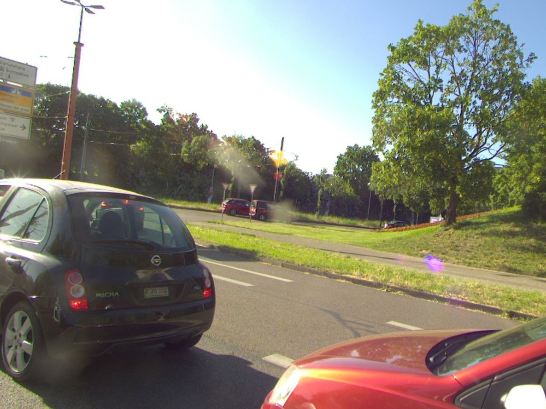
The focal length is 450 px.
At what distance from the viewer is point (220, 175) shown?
78898mm

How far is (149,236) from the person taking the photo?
13.5ft

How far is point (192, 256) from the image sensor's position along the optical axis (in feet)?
14.6

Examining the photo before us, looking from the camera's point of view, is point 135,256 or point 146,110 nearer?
point 135,256

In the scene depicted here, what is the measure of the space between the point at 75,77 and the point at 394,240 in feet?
74.6

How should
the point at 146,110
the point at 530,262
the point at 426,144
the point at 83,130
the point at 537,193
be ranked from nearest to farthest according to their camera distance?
1. the point at 530,262
2. the point at 426,144
3. the point at 537,193
4. the point at 83,130
5. the point at 146,110

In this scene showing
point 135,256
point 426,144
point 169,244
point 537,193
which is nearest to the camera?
point 135,256

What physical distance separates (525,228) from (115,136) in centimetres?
6047

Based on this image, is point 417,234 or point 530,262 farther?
point 417,234

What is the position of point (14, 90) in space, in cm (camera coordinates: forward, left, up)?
(2238, 1137, 488)

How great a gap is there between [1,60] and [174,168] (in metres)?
53.0

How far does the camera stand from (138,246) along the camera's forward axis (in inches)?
157

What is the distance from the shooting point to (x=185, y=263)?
4342mm

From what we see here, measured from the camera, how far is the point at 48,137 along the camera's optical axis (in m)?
74.4

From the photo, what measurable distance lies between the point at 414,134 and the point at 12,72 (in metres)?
18.1

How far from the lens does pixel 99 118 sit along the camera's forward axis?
223ft

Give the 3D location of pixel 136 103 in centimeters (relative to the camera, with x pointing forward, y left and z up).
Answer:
(7784, 2158, 1567)

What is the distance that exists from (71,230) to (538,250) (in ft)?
59.5

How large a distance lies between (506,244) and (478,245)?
1.19m

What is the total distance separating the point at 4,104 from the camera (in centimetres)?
2217

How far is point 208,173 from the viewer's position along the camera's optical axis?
7937cm

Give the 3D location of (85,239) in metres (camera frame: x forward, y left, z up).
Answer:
(3.84, 1.46, -0.27)

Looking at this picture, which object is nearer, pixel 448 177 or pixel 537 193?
pixel 537 193
